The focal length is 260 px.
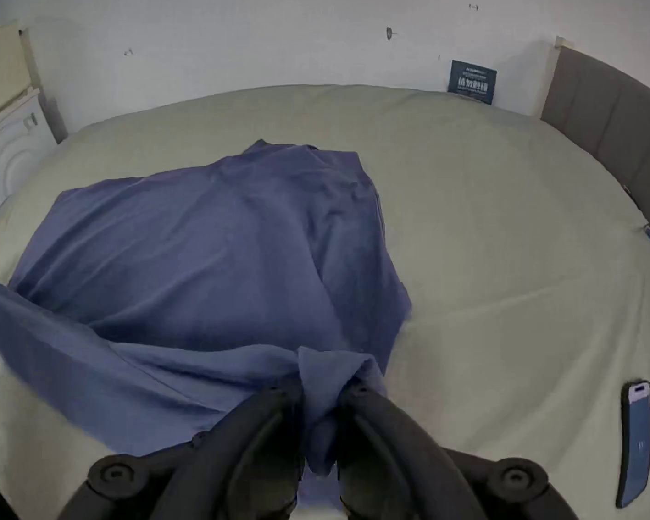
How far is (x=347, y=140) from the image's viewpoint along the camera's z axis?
406 mm

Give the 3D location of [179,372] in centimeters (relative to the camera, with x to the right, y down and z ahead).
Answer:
(-10.0, 7.7, 15.1)

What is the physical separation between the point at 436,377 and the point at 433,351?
2.2 centimetres

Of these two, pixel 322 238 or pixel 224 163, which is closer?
pixel 322 238

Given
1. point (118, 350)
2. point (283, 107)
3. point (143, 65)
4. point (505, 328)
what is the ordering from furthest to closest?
point (143, 65), point (283, 107), point (505, 328), point (118, 350)

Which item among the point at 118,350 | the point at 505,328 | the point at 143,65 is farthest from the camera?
the point at 143,65

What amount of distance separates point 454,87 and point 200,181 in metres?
0.878

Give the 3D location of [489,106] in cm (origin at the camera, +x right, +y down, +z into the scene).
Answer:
(51.8, -48.4, 62.4)

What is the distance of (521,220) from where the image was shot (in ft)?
0.907

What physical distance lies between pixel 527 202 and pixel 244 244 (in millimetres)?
382

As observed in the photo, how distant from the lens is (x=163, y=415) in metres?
0.140

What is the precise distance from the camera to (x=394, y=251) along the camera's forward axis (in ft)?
0.827

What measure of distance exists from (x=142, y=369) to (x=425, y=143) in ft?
1.588

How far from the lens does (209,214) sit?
280 mm

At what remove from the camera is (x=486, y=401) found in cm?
15.9

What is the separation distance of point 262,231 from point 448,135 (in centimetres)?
40.7

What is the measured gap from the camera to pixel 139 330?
0.191m

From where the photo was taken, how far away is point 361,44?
643 mm

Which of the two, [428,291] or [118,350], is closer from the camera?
[118,350]

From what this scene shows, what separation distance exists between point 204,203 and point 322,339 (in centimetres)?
21.7

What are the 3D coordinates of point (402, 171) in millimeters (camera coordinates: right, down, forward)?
(109, -124, 342)

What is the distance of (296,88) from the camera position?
26.62 inches
